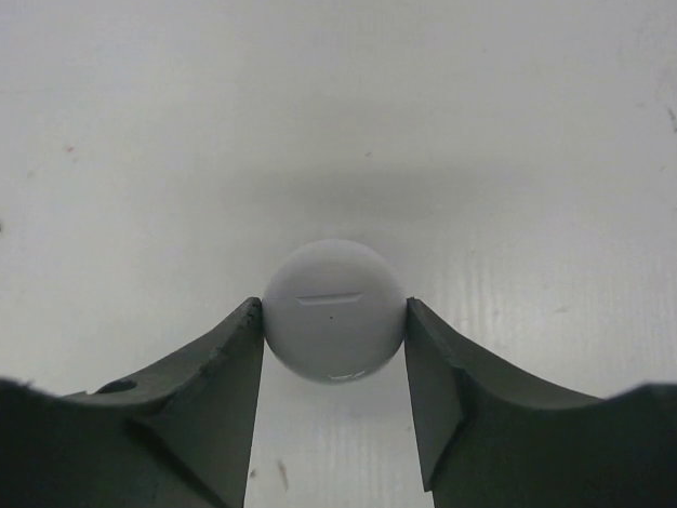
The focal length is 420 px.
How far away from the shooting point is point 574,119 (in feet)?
0.69

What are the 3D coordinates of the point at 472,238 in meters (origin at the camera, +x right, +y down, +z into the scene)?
(0.068, -0.008, 0.213)

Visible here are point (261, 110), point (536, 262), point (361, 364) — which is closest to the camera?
point (361, 364)

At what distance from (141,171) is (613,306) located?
10.17 inches

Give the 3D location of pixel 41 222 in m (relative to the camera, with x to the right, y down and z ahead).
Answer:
(-0.171, -0.018, 0.241)

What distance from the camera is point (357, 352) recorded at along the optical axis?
13.3 centimetres

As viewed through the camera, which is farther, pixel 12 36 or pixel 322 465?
pixel 12 36

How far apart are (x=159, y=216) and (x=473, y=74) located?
0.18 meters

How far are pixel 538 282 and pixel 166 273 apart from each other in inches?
7.71

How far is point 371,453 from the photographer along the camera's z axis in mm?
213

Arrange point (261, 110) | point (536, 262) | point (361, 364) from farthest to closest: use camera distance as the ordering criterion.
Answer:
point (261, 110)
point (536, 262)
point (361, 364)

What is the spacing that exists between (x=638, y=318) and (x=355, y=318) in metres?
0.16

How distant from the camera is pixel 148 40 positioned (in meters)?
0.24

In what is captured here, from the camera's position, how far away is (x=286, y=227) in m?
0.23

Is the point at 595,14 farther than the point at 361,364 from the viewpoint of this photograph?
Yes

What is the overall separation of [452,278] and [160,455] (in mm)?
175

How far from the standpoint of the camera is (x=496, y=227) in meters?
0.21

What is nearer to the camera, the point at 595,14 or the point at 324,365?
the point at 324,365

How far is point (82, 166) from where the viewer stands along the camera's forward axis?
240 millimetres

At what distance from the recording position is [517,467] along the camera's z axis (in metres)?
0.06

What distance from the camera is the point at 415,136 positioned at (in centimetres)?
21.9

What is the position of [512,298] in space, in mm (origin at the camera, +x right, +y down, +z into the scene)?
(87, 23, 209)

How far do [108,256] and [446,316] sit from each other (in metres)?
0.19
